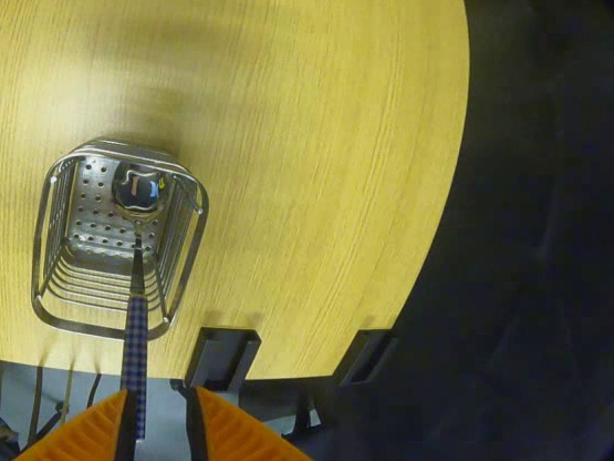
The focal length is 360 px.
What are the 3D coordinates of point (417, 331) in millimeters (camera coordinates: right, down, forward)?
(136, 125, 393)

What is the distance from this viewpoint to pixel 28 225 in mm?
202

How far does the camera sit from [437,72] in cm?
30.5

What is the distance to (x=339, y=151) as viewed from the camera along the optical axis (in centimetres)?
28.8

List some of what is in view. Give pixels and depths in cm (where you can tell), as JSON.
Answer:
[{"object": "wire cutlery holder", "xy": [55, 228]}, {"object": "spoon", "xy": [136, 326], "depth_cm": 15.5}, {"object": "wooden table", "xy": [312, 116], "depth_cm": 26.8}]

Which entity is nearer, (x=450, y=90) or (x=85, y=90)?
(x=85, y=90)

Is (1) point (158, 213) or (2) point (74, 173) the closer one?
(2) point (74, 173)

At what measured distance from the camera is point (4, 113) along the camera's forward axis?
171 millimetres

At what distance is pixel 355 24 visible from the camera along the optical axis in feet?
0.84

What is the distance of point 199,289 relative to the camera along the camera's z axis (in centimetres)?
28.0

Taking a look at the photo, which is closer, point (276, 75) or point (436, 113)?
point (276, 75)

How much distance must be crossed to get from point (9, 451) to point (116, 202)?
89.1 cm

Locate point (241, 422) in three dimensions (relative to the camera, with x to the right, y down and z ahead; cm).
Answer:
(-1.7, 7.4, 10.7)

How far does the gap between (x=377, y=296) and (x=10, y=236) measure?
34.5 cm

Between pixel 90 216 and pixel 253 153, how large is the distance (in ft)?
0.42

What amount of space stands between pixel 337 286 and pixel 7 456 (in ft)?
2.91

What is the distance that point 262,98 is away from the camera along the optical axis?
24.7 cm

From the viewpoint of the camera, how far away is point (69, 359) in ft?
0.82
